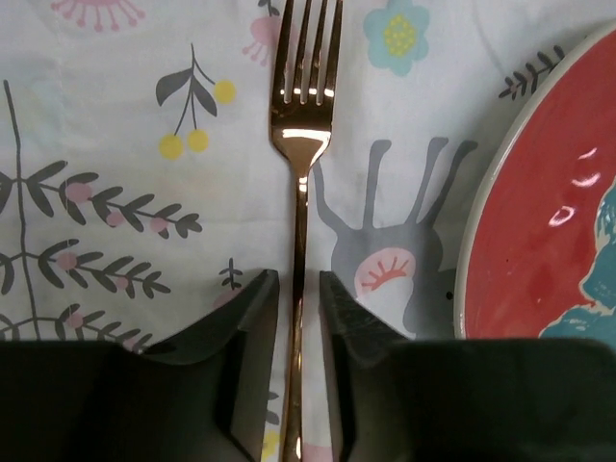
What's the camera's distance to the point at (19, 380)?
approximately 1.3 in
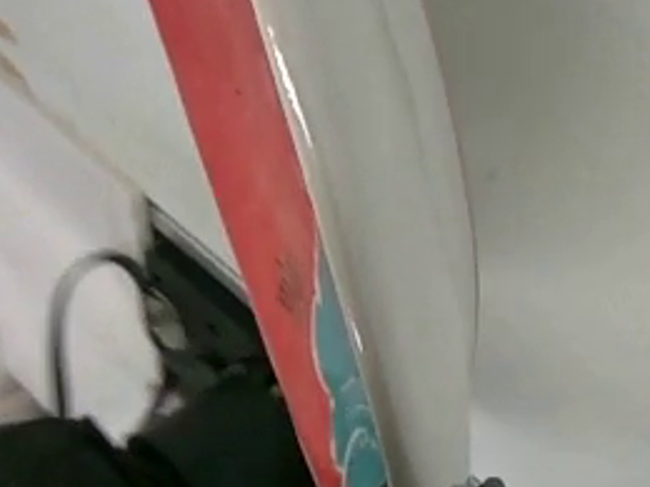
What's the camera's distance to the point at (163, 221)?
approximately 17.8 in
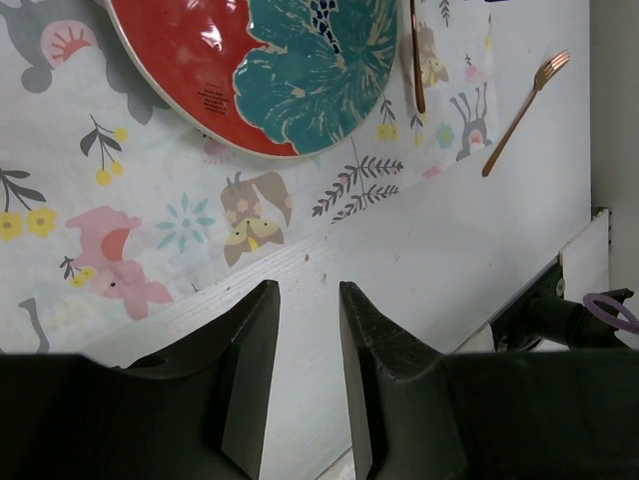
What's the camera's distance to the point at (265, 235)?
approximately 11.5 in
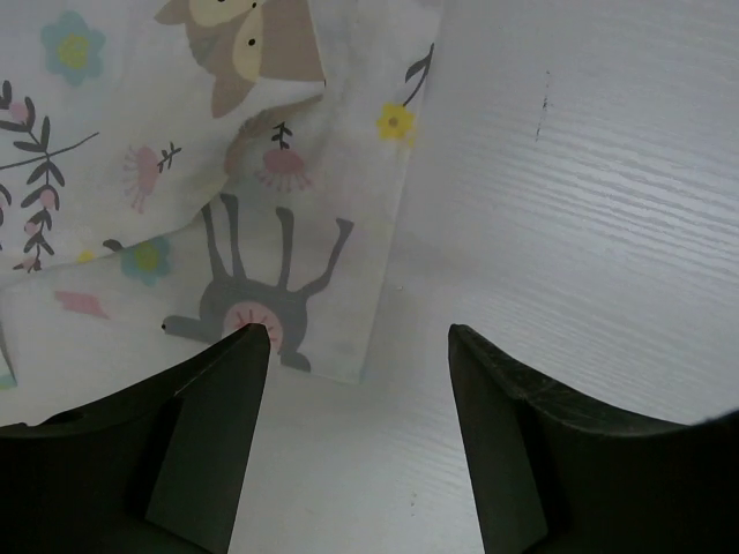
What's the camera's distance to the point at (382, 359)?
approximately 7.6 in
